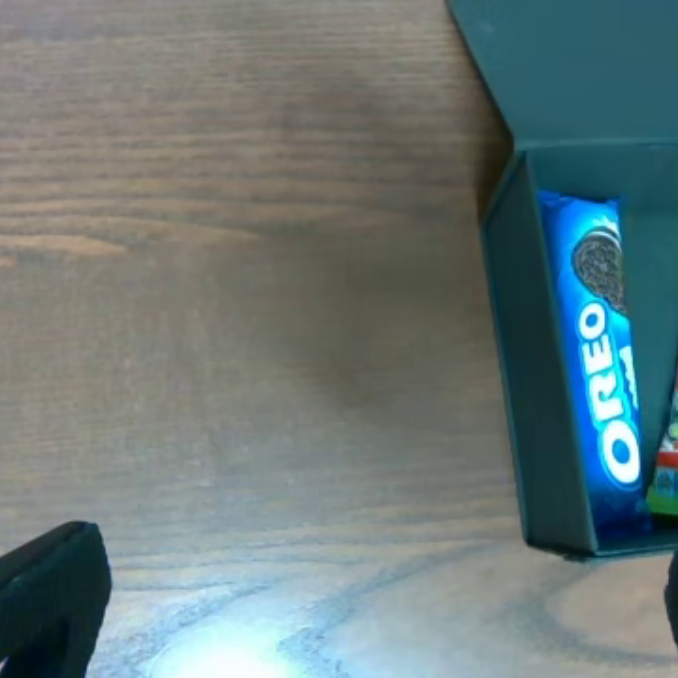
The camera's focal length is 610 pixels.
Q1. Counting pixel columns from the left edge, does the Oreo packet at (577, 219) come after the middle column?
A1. Yes

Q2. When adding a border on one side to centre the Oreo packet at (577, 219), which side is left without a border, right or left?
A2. Left

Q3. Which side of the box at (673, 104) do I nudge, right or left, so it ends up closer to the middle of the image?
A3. Right

